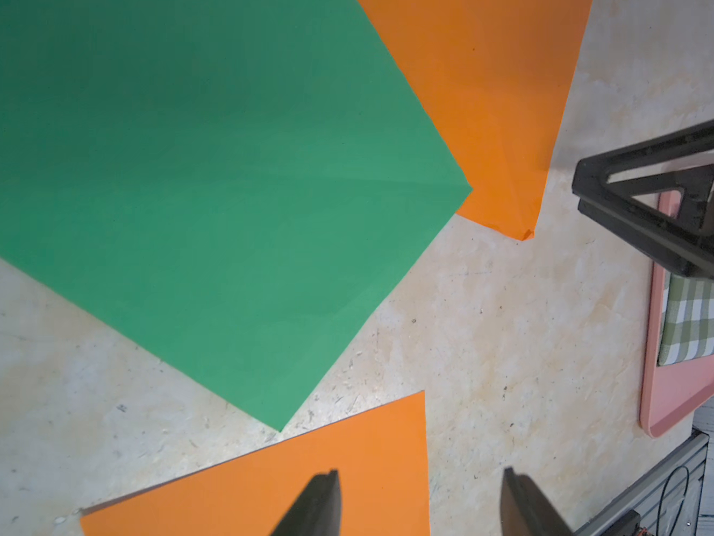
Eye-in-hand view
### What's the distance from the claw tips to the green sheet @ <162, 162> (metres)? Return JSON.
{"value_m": 0.158}

